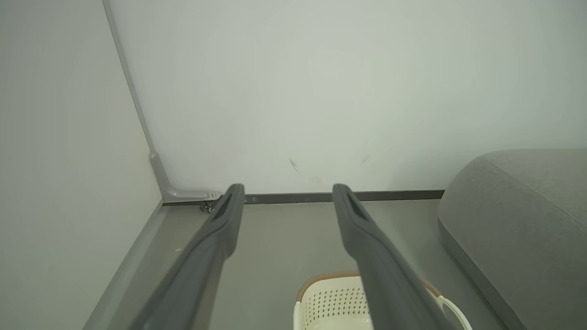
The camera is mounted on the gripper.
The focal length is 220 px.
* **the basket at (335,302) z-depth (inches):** 22
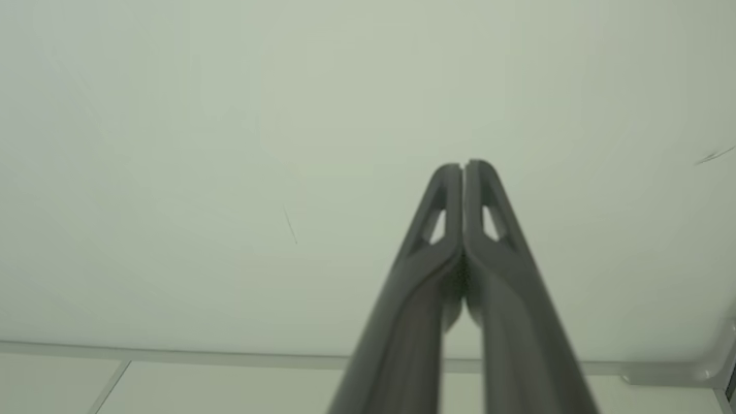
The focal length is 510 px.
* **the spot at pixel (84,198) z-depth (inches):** 39
